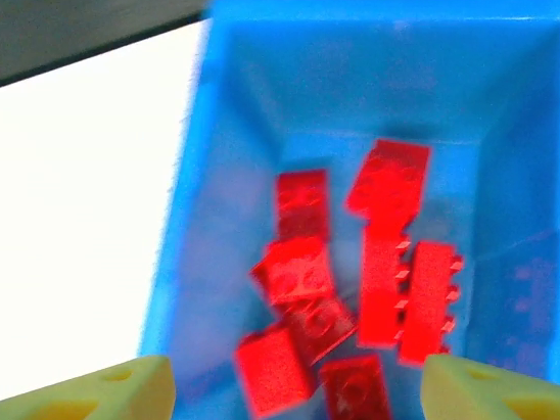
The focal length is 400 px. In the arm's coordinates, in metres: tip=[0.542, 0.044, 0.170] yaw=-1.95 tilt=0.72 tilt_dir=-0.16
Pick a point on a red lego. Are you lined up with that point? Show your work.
Red lego: at (279, 382)
Where the gripper would land, going straight down: (340, 344)
Offset right in the image ≈ -0.032 m
Offset up in the image ≈ -0.019 m
Image right, in the arm's axes = (cos(yaw), sin(yaw)) = (cos(-1.95), sin(-1.95)) = (-0.370, -0.929)
Image up, in the arm's axes = (-sin(yaw), cos(yaw)) = (0.929, -0.370)
Move = offset right × image right + offset up × image up = -0.032 × (-0.370, -0.929) + (-0.019) × (0.929, -0.370) = (-0.006, 0.037) m
Target = tip + move = (0.542, 0.044) + (-0.006, 0.037) = (0.536, 0.081) m
Distance to move = √((-0.006)² + 0.037²) = 0.037 m
Lined up (within 0.02 m)? 0.037 ≥ 0.02, so no
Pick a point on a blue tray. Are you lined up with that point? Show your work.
Blue tray: at (483, 79)
Where the gripper would land, going straight down: (340, 344)
Offset right in the image ≈ 0.071 m
Offset up in the image ≈ 0.116 m
Image right, in the arm's axes = (cos(yaw), sin(yaw)) = (cos(-1.95), sin(-1.95)) = (-0.370, -0.929)
Image up, in the arm's axes = (-sin(yaw), cos(yaw)) = (0.929, -0.370)
Move = offset right × image right + offset up × image up = 0.071 × (-0.370, -0.929) + 0.116 × (0.929, -0.370) = (0.081, -0.109) m
Target = tip + move = (0.542, 0.044) + (0.081, -0.109) = (0.623, -0.065) m
Distance to move = √(0.081² + (-0.109)²) = 0.136 m
Lined up (within 0.02 m)? 0.136 ≥ 0.02, so no
